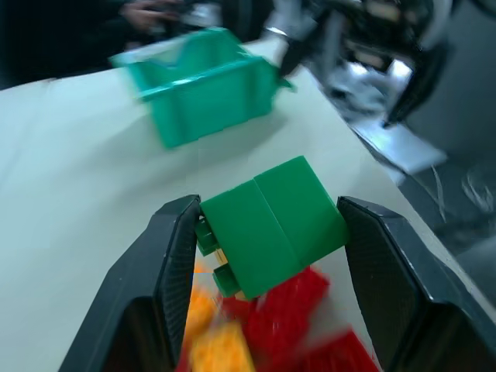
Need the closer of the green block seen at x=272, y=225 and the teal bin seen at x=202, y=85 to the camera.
That's the green block.
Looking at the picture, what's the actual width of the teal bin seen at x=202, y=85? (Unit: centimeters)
My estimate is 13.7 centimeters.
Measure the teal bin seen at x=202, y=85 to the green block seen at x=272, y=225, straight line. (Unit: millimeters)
Looks like 259 millimeters.
